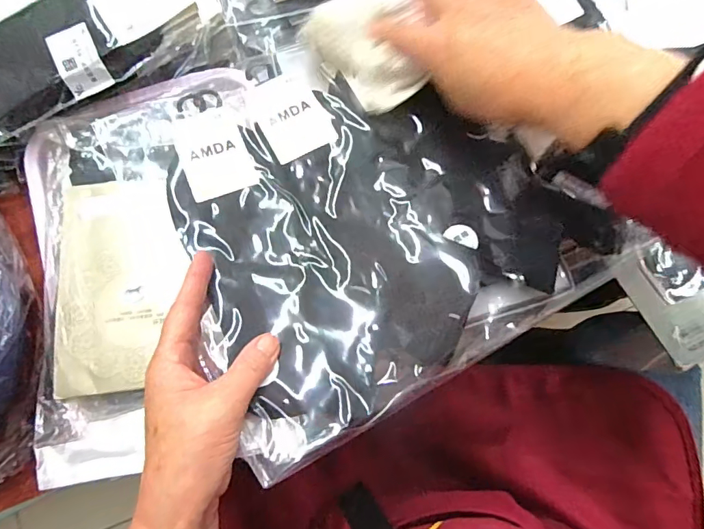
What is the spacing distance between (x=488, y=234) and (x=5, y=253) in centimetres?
35.4

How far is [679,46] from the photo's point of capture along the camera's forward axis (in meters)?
0.404

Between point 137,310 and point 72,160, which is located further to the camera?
point 72,160

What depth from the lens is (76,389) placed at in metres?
0.321

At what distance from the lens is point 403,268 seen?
12.49 inches

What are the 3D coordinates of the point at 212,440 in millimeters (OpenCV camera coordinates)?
(-77, 96, 247)

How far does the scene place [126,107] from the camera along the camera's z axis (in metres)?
0.399

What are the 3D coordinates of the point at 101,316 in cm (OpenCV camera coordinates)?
(-19.4, 4.0, 34.1)

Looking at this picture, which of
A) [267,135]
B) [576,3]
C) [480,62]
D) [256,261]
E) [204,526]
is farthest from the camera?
[576,3]

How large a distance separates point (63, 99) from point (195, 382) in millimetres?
279

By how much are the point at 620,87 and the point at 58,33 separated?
410 millimetres

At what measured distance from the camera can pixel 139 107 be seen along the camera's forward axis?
1.305 ft

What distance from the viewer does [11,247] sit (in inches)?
13.33

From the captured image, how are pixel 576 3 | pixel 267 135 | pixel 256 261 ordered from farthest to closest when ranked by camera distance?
pixel 576 3 > pixel 267 135 > pixel 256 261

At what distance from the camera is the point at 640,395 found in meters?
0.449

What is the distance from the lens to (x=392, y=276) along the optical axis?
31.5cm

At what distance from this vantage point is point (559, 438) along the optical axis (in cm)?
47.4

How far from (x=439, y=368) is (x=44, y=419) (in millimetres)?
285

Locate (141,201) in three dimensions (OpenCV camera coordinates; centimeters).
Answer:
(-17.6, -5.3, 37.0)

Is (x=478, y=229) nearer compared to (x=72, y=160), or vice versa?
(x=478, y=229)

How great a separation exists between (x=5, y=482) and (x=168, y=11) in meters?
0.433

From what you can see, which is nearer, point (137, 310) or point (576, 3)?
point (137, 310)

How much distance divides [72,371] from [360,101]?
298 mm
